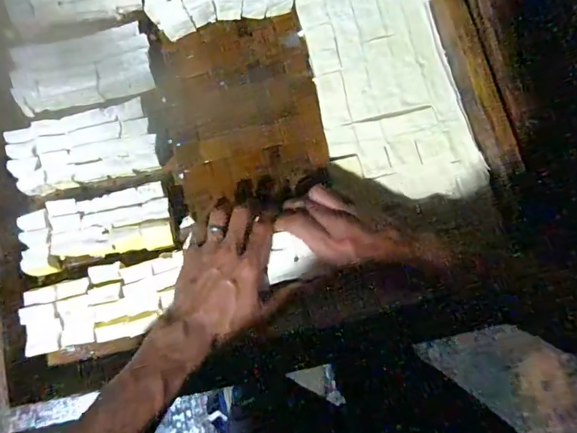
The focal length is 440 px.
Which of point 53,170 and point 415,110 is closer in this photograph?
point 53,170

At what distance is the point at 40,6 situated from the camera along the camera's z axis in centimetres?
50.4

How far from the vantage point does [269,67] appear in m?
0.56

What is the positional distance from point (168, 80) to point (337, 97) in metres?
0.22

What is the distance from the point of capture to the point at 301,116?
548 millimetres

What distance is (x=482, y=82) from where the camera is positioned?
514 millimetres

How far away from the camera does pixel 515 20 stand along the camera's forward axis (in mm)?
541

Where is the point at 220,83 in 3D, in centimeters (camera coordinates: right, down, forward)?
(-8.9, -17.4, 55.2)

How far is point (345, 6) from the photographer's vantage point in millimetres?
547

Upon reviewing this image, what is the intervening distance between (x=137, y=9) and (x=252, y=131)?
22.3 cm

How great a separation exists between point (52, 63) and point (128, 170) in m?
0.17

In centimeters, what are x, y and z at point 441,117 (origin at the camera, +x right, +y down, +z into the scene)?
(18.1, -12.1, 53.3)

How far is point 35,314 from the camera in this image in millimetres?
470

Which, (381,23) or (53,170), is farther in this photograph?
(381,23)

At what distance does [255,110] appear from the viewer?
0.55 m

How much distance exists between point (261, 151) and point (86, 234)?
0.23 metres

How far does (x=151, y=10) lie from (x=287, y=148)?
0.821 ft

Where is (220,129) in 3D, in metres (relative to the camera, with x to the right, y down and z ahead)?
(-0.087, -0.112, 0.544)

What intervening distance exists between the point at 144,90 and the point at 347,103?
25.6cm

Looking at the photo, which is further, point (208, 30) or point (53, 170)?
point (208, 30)

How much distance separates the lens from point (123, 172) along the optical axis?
1.640ft
